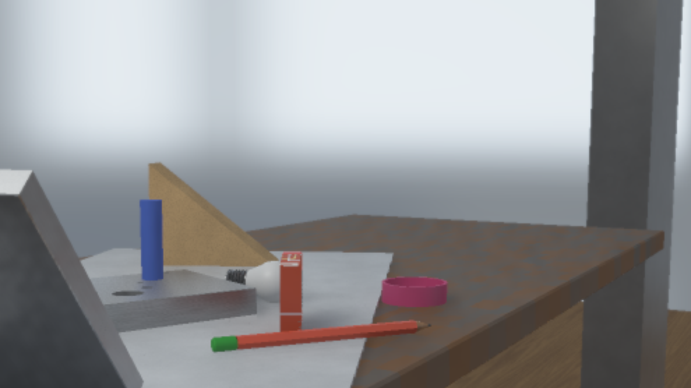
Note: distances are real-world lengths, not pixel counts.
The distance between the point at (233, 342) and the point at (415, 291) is 200 mm.
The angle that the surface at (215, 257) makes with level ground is 90°.
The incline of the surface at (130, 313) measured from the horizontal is 90°.
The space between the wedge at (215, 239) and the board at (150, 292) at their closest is 152 mm.
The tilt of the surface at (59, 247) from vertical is 0°.
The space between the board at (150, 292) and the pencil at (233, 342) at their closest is 80 mm.
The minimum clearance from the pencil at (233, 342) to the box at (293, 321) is 9 mm.
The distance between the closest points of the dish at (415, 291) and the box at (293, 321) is 96 mm.
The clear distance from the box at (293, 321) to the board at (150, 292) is 27 mm.
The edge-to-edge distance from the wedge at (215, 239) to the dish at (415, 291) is 184 mm.
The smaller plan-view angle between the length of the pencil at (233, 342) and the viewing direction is 67°.
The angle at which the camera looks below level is 4°.
